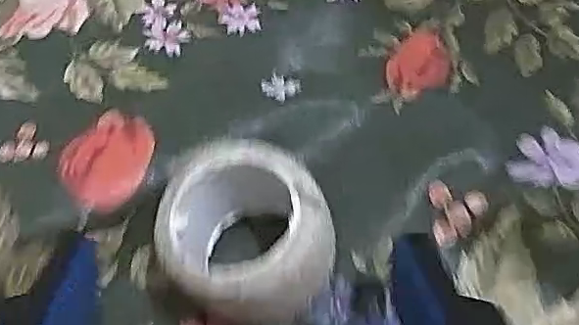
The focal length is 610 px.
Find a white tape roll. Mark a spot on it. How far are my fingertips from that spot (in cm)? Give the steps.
Where the fingertips would meet: at (241, 263), depth ≈ 12.9 cm
White tape roll: at (231, 181), depth ≈ 13.3 cm
Forward = object depth - fingertip depth = 13.3 - 12.9 = 0.4 cm
Right of the fingertips ≈ -0.2 cm
Down from the fingertips ≈ -1.8 cm
Distance = √(forward² + right² + down²) = √(0.4² + (-0.2)² + (-1.8)²) = 1.9 cm
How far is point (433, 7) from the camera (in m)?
0.161
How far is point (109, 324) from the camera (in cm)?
13.5
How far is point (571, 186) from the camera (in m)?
0.127
